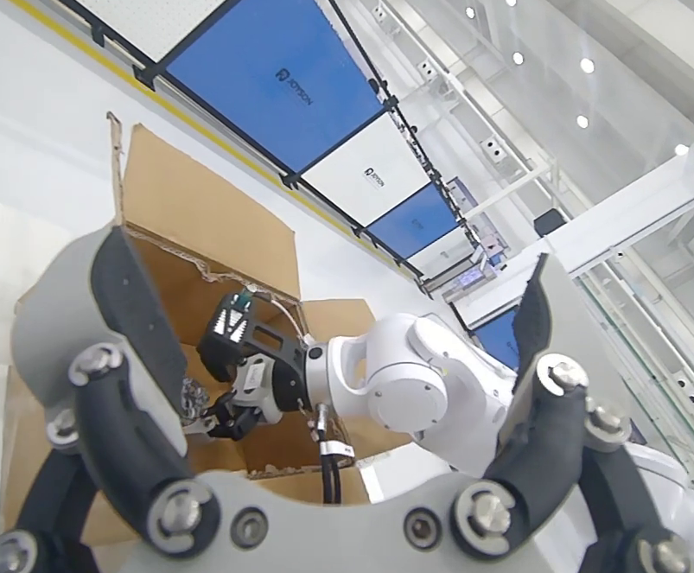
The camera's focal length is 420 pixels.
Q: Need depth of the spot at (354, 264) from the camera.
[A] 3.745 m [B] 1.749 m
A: [A]
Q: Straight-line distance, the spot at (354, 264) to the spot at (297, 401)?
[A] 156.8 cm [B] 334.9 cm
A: [B]
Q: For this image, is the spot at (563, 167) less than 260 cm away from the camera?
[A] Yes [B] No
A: [B]
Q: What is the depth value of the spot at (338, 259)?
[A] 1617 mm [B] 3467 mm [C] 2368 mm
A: [B]
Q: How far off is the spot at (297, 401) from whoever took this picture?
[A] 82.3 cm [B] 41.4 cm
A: [B]
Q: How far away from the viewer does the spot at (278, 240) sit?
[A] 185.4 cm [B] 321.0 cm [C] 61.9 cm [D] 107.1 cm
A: [C]
